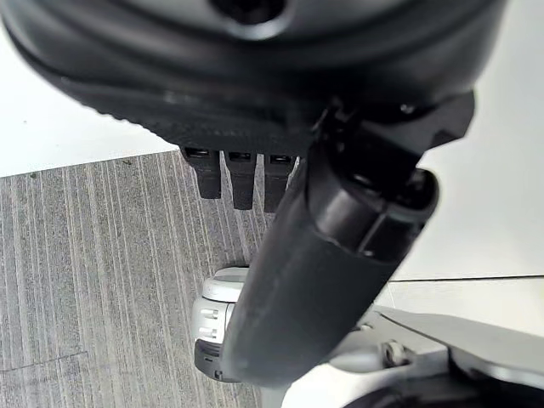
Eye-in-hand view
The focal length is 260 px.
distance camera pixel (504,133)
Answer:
24.9 cm
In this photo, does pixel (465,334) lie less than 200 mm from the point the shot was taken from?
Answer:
Yes
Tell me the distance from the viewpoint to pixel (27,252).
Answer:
58.4 cm
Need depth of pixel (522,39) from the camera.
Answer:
21.2 cm
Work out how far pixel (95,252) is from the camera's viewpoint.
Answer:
59.7 cm
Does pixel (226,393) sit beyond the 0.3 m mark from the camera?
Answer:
Yes
